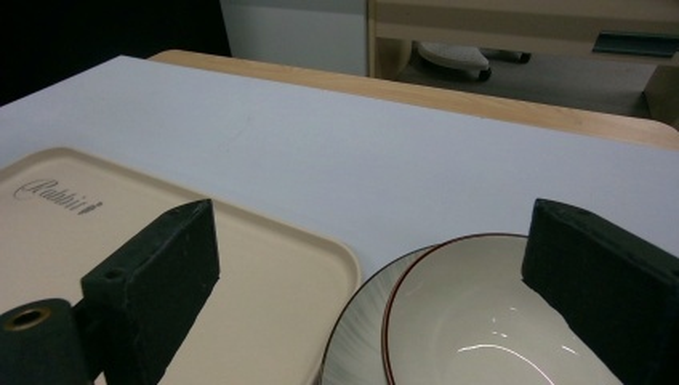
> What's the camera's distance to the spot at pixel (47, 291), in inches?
About 9.5in from the camera.
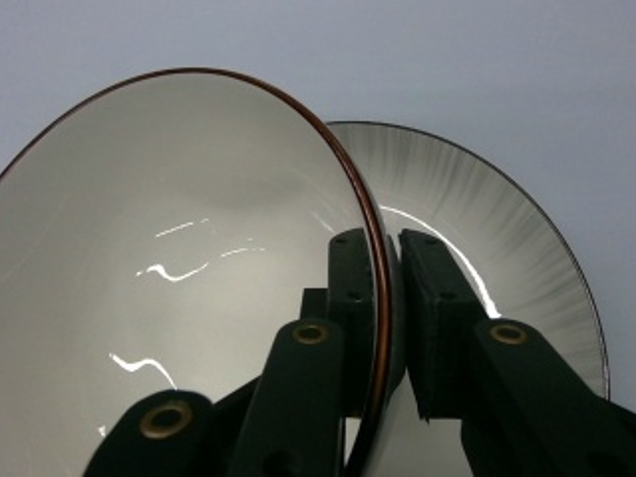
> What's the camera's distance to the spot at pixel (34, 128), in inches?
About 11.1in from the camera.
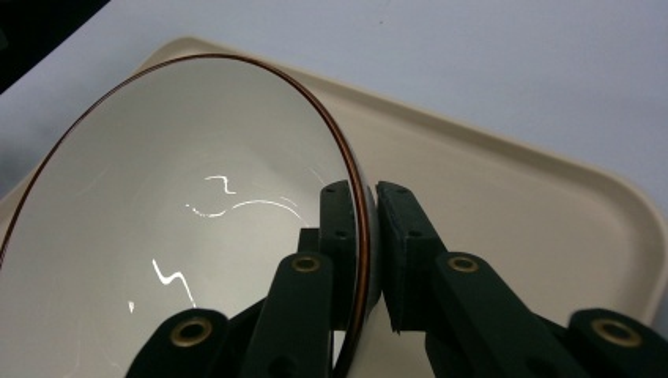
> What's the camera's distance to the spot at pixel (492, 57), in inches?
About 8.3in from the camera.
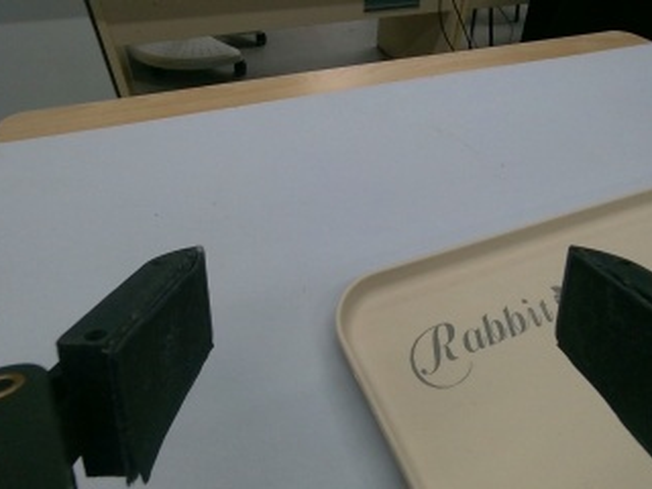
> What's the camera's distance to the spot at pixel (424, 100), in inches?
About 16.1in from the camera.
